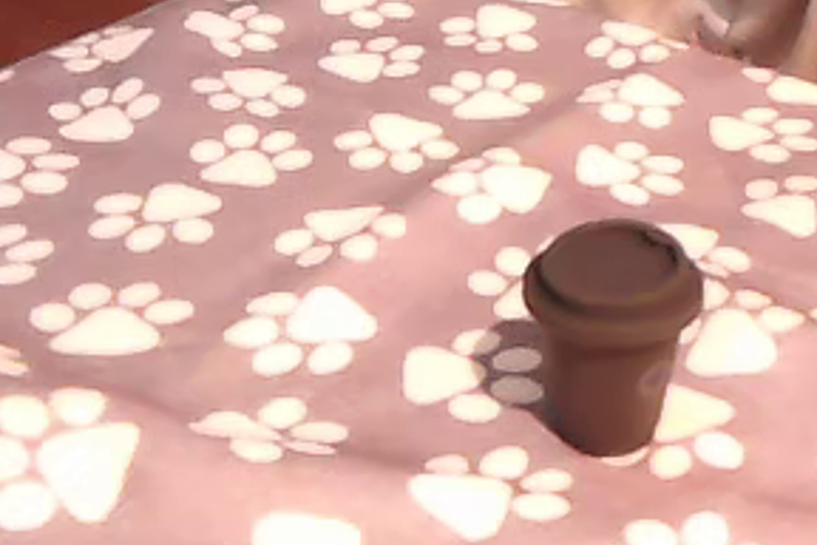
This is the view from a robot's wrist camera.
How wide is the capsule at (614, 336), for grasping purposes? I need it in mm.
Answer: Around 31 mm across.
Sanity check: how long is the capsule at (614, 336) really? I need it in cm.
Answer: Around 4.7 cm long.
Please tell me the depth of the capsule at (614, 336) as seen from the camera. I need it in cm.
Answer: Looks like 23.9 cm.
